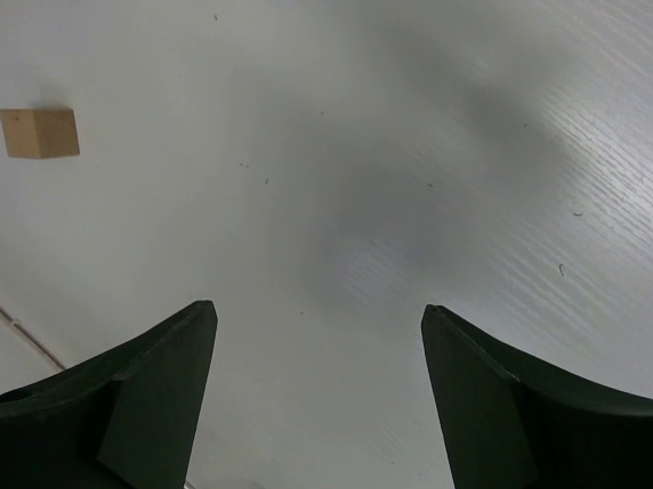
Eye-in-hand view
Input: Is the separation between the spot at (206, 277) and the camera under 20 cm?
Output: nope
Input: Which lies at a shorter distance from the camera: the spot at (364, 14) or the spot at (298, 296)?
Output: spot at (364, 14)
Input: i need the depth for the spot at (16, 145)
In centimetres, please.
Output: 27.8
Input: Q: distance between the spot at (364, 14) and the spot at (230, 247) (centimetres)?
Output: 15.1
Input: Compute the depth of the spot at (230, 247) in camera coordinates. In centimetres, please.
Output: 27.9
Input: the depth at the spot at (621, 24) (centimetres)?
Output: 18.1
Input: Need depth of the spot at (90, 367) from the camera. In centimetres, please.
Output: 9.0
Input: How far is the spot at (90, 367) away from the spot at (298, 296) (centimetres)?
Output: 18.4
